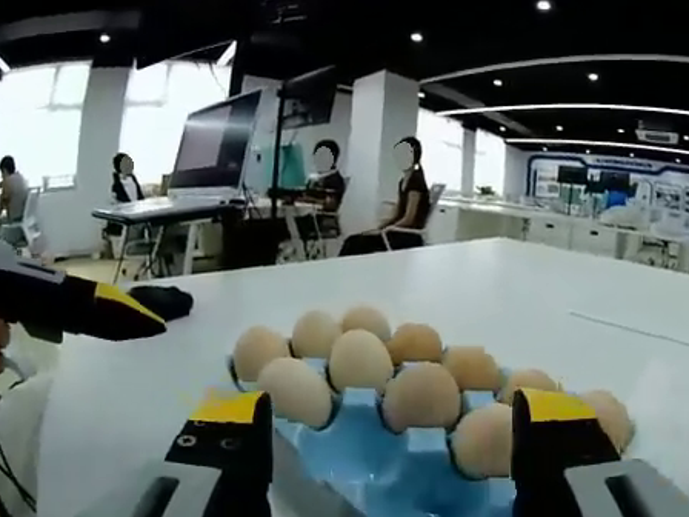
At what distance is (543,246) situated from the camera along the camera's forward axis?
2.944ft

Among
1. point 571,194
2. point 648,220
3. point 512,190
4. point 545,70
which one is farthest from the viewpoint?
point 512,190

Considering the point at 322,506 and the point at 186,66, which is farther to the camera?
the point at 186,66

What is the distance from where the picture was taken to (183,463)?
6.1 centimetres

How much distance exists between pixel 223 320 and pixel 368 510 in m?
0.29

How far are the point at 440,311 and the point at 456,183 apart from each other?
5522 millimetres

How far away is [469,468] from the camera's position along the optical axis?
4.46 inches

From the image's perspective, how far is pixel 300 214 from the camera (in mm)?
2197

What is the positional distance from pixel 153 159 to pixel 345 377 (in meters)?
4.52

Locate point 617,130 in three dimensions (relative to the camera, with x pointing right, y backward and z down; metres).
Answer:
(4.977, -4.071, -2.383)

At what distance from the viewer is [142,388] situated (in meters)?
0.21

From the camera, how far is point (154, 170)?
367.6cm

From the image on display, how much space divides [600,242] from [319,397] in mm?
2642

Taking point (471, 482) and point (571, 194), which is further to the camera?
point (571, 194)

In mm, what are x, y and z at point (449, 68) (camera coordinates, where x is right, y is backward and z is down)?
(1428, -3888, -2725)

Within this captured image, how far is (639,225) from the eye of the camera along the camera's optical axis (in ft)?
6.26

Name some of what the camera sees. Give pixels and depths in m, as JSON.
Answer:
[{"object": "egg tray", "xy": [402, 506], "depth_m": 0.107}]

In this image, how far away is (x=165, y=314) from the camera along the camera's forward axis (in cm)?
33.0
